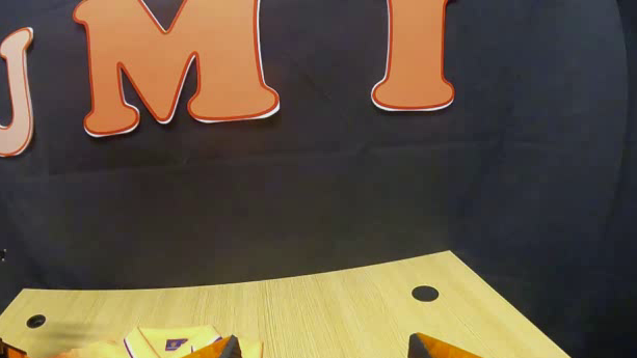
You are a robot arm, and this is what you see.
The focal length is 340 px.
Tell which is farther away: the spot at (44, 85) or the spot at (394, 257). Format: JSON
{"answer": "spot at (394, 257)"}
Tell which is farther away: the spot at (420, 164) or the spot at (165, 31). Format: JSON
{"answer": "spot at (420, 164)"}
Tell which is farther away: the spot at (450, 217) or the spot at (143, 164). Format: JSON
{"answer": "spot at (450, 217)"}
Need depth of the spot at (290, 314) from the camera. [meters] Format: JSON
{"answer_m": 0.529}
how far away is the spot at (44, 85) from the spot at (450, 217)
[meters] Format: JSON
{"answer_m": 0.837}
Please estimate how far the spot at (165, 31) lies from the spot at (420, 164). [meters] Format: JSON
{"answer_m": 0.498}
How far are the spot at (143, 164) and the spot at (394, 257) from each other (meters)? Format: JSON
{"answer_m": 0.527}
